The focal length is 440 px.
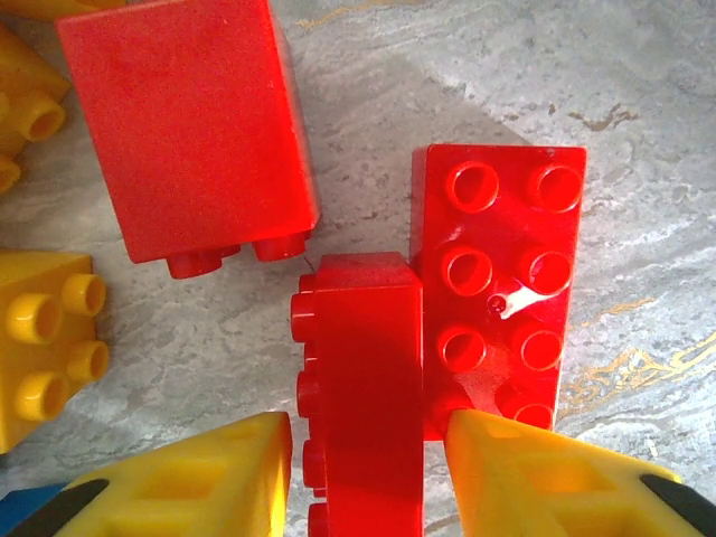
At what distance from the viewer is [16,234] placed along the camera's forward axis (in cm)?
10.1

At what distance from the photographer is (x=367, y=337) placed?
77 mm

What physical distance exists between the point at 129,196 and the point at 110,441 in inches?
3.02

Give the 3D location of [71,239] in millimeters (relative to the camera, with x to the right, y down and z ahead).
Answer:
(-69, -7, 102)

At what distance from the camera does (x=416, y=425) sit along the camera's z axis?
81mm

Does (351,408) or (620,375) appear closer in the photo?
(351,408)

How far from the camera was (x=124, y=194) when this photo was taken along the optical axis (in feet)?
0.231

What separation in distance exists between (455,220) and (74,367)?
88 mm

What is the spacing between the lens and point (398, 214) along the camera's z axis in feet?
0.342

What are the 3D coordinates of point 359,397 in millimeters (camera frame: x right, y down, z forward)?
(-1, 23, 79)

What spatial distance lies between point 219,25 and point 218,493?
6.8 cm

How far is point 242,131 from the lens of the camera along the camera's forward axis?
69mm

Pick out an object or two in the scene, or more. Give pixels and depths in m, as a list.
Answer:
- flat red brick (503, 280): 0.091 m
- bigger red block (185, 123): 0.068 m

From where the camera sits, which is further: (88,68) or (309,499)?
(309,499)

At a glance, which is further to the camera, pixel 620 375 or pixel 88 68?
pixel 620 375

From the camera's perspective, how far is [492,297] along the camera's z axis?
9.2 cm

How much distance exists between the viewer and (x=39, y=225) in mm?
101
